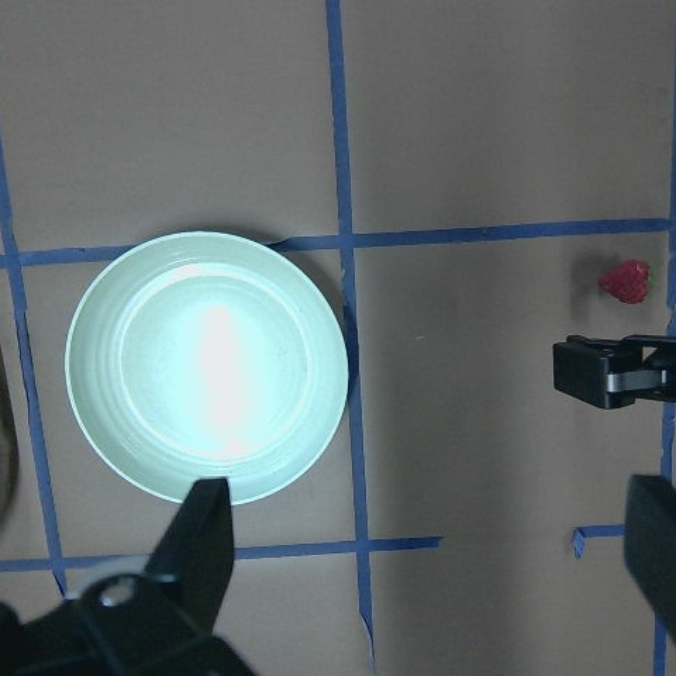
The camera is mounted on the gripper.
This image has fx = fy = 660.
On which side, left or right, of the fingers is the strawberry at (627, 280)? Right
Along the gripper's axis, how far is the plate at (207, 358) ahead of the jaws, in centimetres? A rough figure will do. 31 cm
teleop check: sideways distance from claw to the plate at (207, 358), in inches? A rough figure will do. Left by 6 in
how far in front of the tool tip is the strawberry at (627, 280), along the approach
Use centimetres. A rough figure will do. 30 cm
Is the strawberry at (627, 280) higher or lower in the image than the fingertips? Higher
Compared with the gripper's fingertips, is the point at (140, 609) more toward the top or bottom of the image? Bottom
